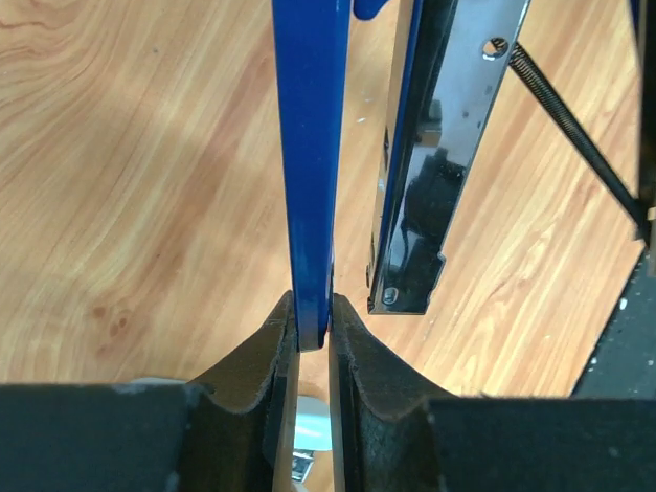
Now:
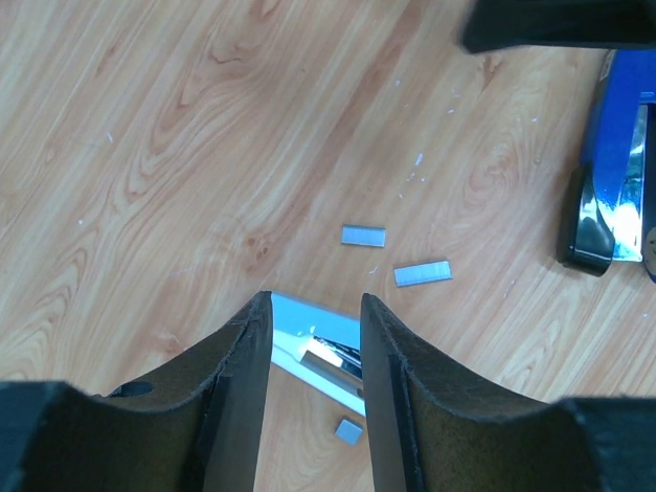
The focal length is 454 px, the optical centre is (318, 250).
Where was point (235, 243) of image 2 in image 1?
[74, 317]
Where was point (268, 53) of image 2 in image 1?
[94, 19]
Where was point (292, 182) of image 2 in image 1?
[154, 221]
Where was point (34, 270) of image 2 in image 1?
out of view
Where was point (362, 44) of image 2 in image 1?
[242, 18]
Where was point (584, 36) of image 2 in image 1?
moved
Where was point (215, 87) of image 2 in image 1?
[2, 69]
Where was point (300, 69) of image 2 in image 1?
[151, 49]
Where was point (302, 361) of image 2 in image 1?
hidden
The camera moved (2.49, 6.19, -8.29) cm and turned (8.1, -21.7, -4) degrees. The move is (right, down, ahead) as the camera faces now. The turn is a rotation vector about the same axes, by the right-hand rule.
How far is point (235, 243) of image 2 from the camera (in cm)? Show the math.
Match in image 1: (74, 317)
Lens distortion: small
Without the rotation = (74, 317) rotated by (-8.1, 21.7, 4) degrees = (257, 363)
Disparity in y = 363 - 243 = 120 px
Pixels from centre = 363 - 250 = 113 px
Depth = (focal length * move down - pixels from centre * move ahead) / disparity = (454 * 6.19 - 113 * (-8.29)) / 120 = (2810.26 - (-936.77)) / 120 = 3747.03 / 120 = 31.2 cm
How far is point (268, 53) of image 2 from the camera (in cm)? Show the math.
Match in image 1: (94, 19)
Lens distortion: small
Without the rotation = (94, 19) rotated by (-8.1, 21.7, 4) degrees = (300, 105)
Disparity in y = 105 - 53 = 52 px
Pixels from centre = 105 - 250 = -145 px
Depth = (focal length * move down - pixels from centre * move ahead) / disparity = (454 * 6.19 - (-145) * (-8.29)) / 52 = (2810.26 - 1202.05) / 52 = 1608.21 / 52 = 30.9 cm
